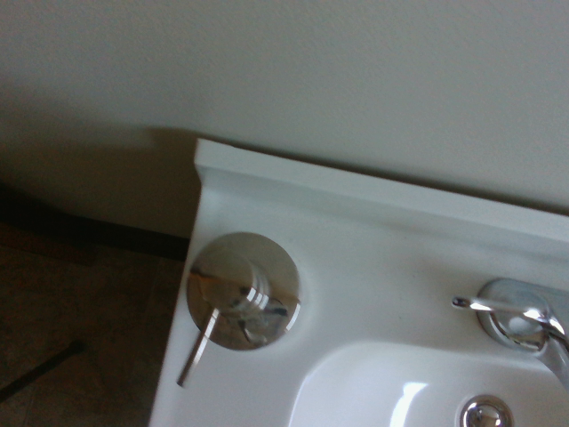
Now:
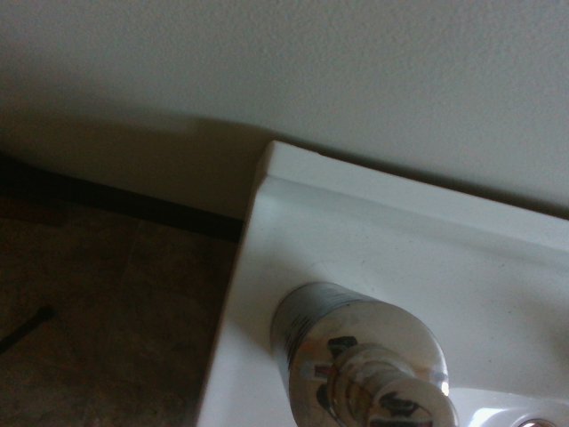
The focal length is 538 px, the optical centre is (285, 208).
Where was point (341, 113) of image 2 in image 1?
[229, 108]
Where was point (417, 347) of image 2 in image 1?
[274, 261]
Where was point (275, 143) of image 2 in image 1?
[199, 140]
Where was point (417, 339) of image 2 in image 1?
[274, 256]
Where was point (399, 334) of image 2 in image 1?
[260, 252]
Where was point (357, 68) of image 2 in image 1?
[211, 68]
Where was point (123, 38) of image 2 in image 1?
[72, 65]
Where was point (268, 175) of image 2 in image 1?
[197, 166]
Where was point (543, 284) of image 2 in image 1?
[442, 252]
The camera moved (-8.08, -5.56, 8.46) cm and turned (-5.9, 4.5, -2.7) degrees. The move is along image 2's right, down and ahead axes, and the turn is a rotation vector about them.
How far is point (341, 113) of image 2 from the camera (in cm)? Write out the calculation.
Same point in image 1: (229, 108)
Lens distortion: small
With the camera's turn undone = (229, 108) rotated by (5.9, -4.5, 2.7) degrees = (190, 44)
Disparity in x = 190 − 341 = -151 px
Pixels from centre = 190 − 285 = -95 px
Depth = (focal length × move right − pixels from centre × move ahead) / disparity = (538 × (-8.08) − (-95) × 8.46) / (-151) = (-4347.04 − (-803.7)) / (-151) = -3543.34 / (-151) = 23.5 cm
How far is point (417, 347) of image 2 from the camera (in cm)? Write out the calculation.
Same point in image 1: (274, 261)
Lens distortion: small
With the camera's turn undone = (274, 261) rotated by (5.9, -4.5, 2.7) degrees = (231, 204)
Disparity in x = 231 − 417 = -186 px
Pixels from centre = 231 − 285 = -54 px
Depth = (focal length × move right − pixels from centre × move ahead) / disparity = (538 × (-8.08) − (-54) × 8.46) / (-186) = (-4347.04 − (-456.84)) / (-186) = -3890.2 / (-186) = 20.9 cm
